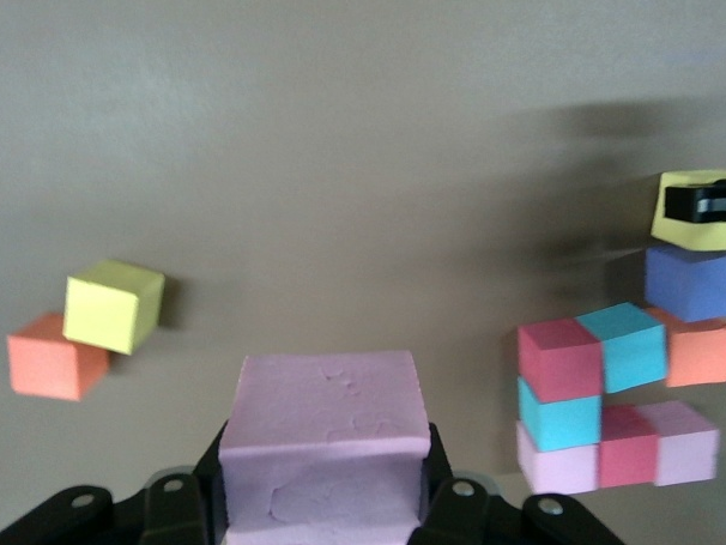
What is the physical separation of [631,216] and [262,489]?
1.509 ft

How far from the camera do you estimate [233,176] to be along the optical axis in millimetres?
438

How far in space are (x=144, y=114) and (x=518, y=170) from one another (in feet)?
1.15

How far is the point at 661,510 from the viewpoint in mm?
578

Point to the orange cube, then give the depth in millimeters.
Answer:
[54,363], 431 millimeters

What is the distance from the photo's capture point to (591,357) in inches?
17.42

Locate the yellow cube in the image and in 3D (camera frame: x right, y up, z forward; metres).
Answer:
(115,306), at (-0.220, -0.030, 0.409)

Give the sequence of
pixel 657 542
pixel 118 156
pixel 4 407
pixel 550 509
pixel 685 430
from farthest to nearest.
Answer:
pixel 657 542
pixel 4 407
pixel 685 430
pixel 118 156
pixel 550 509

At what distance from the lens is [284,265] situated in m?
0.47

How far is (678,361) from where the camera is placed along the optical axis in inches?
17.47

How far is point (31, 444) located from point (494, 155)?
0.60 meters

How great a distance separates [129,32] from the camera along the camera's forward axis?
0.40m

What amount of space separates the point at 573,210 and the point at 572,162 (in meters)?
0.05

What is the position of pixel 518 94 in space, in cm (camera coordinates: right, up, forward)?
(14.0, 16.1, 42.2)

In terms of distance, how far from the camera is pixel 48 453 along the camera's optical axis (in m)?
0.53

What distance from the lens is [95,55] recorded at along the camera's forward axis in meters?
0.40

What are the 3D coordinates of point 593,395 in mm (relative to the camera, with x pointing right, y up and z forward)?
(228, -122, 456)

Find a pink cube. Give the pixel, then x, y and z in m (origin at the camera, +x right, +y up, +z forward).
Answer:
(327,446), at (-0.010, -0.048, 0.126)

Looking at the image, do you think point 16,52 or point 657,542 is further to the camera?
point 657,542

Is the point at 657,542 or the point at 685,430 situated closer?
the point at 685,430
